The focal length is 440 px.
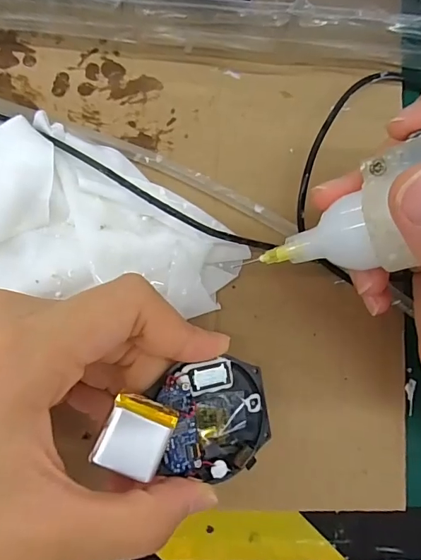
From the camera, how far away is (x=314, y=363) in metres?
0.20

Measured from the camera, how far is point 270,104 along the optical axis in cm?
20.7

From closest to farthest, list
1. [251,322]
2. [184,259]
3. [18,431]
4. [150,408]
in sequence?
[18,431] < [150,408] < [184,259] < [251,322]

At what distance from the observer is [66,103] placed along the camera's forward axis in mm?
197

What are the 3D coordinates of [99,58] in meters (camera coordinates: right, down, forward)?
(-0.050, -0.101, 0.201)

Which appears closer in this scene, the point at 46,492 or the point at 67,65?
the point at 46,492

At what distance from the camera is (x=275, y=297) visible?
19.8 cm

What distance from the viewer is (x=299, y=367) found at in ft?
0.64

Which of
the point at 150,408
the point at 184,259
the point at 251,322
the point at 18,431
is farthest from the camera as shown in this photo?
the point at 251,322

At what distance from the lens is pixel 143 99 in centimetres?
20.1

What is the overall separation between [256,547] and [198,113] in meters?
0.19

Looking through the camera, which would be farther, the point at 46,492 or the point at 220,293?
the point at 220,293

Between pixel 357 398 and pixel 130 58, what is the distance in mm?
184

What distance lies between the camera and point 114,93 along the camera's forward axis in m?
0.20

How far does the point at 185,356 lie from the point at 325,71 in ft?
0.50

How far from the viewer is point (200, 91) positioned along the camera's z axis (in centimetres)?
20.5

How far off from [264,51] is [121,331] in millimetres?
153

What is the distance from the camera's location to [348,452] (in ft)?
0.64

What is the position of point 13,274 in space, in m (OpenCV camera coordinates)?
(-0.075, -0.002, 0.170)

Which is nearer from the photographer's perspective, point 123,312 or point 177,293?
point 123,312

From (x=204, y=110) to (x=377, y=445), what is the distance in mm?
169

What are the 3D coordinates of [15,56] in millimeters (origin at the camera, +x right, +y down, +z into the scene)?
(-87, -99, 197)

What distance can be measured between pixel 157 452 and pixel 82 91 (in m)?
0.16
